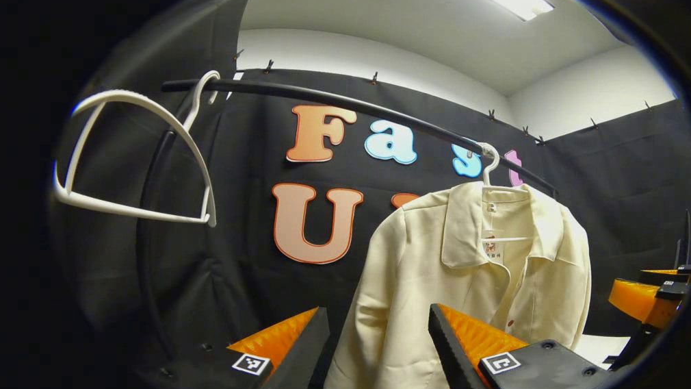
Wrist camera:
The actual distance between the spot at <345, 203> and the spot at <321, 49> is close to 1.4 meters.
Comparing the spot at <321, 49> with the spot at <345, 203>, the object at greater depth is the spot at <321, 49>.
The camera is separated from the spot at <358, 53> by 1.4 meters.
The spot at <243, 146> has a depth from the camera of 0.8 meters.
In camera coordinates, the spot at <345, 60> has a depth of 1.4 meters.
As for the spot at <465, 363> and the spot at <378, 47>, the farther away is the spot at <378, 47>.
The vector from the spot at <465, 363> to the spot at <378, 47> has a length of 2.1 meters.
The 3D distance between the spot at <345, 60> and the spot at <243, 146> comes to 1.1 meters.
